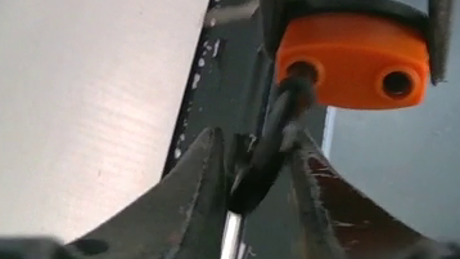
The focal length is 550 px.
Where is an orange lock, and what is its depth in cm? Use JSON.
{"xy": [356, 50], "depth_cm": 15.2}
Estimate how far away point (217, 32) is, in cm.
40.3
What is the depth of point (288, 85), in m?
0.15
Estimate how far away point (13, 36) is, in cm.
31.5
